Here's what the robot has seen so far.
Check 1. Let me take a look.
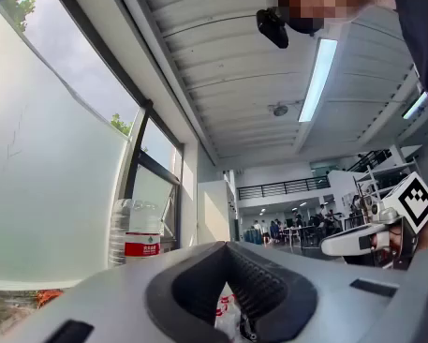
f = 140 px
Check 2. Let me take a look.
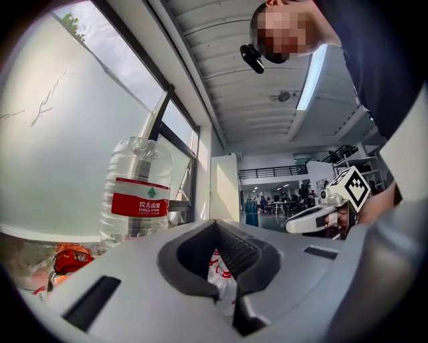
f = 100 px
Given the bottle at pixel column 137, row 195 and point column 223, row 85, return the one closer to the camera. bottle at pixel column 137, row 195
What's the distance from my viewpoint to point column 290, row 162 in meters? 3.67
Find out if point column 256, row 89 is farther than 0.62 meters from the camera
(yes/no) Yes.
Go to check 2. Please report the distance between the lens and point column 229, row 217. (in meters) 1.27
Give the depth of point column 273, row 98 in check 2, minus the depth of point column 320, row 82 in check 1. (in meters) 0.32
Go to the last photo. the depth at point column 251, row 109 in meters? 1.79
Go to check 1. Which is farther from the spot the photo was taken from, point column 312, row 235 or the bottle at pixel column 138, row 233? point column 312, row 235
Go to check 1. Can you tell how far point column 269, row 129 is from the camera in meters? 2.46
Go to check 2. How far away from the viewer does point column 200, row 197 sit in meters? 1.49
